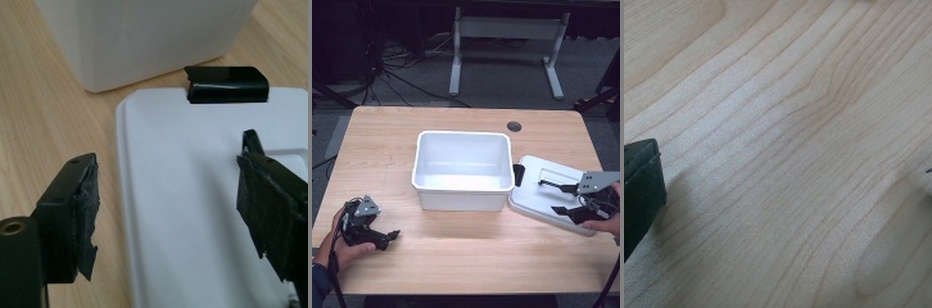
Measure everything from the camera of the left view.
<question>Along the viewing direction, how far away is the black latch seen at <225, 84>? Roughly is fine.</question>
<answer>It's about 22 centimetres away.</answer>
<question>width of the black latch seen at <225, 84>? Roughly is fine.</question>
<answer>3 centimetres wide.</answer>
